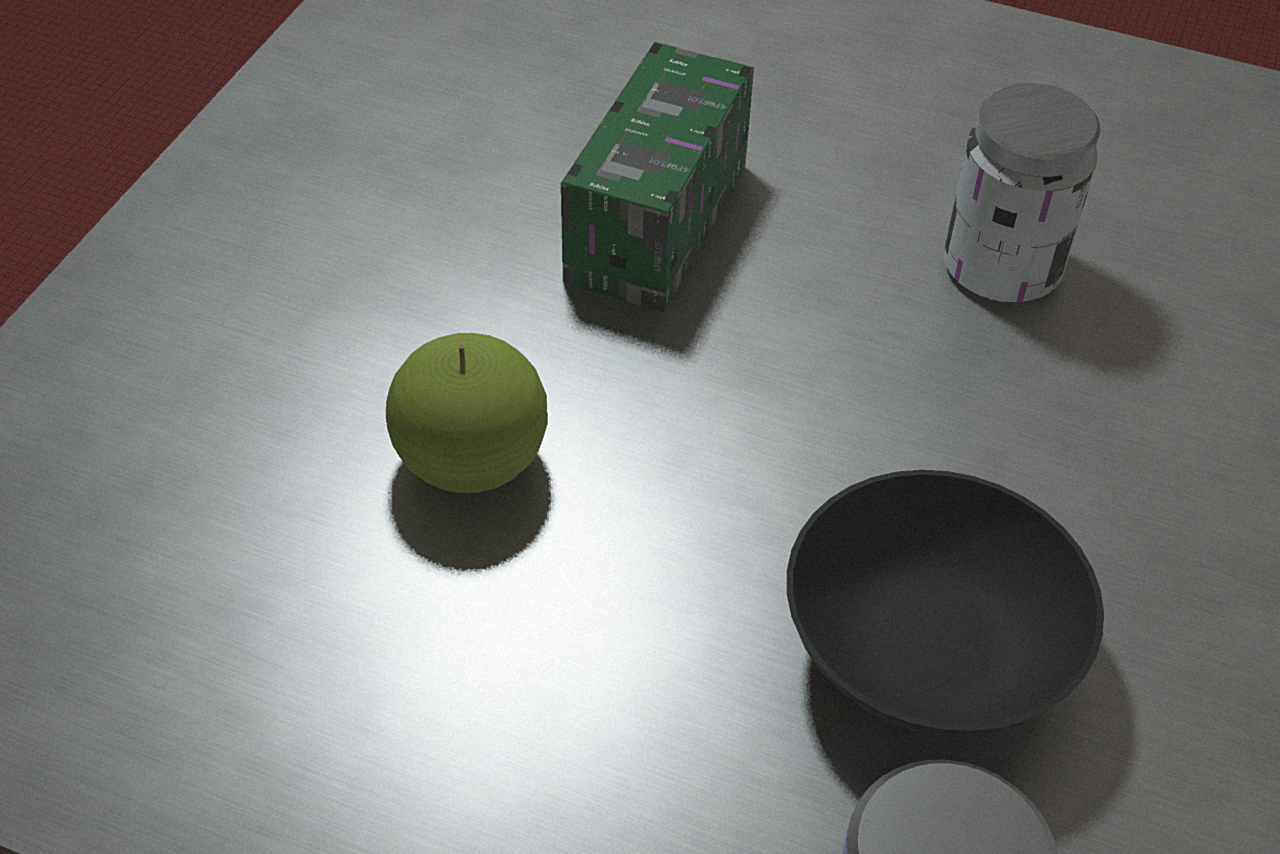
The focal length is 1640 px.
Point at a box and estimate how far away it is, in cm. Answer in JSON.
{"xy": [655, 176], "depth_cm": 85.9}
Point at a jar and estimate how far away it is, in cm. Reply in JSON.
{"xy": [1021, 192], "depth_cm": 84.2}
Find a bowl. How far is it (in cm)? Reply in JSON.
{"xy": [944, 602], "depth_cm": 77.0}
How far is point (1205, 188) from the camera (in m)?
0.97
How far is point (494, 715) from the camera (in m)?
0.73
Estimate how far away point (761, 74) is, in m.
1.04
